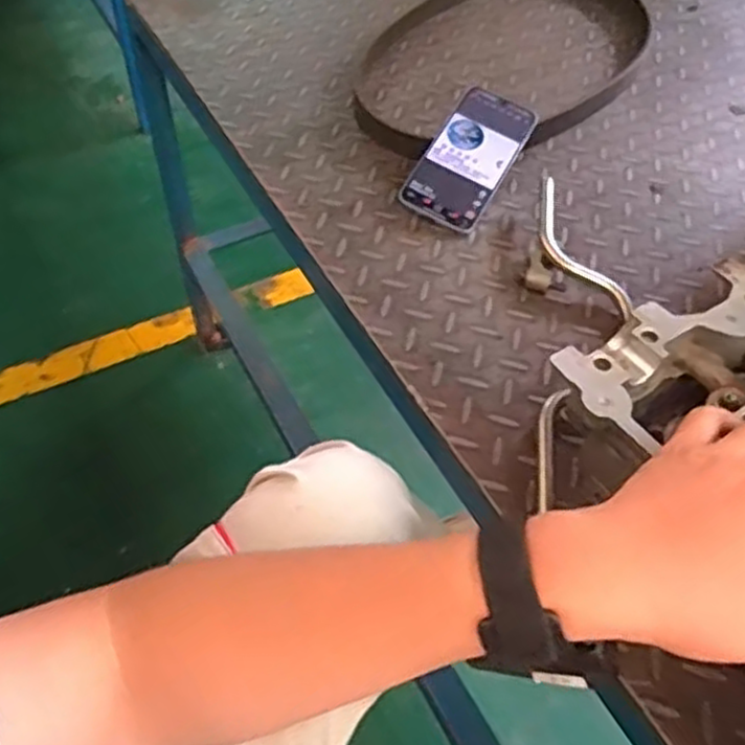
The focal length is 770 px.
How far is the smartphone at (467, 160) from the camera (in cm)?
75.7
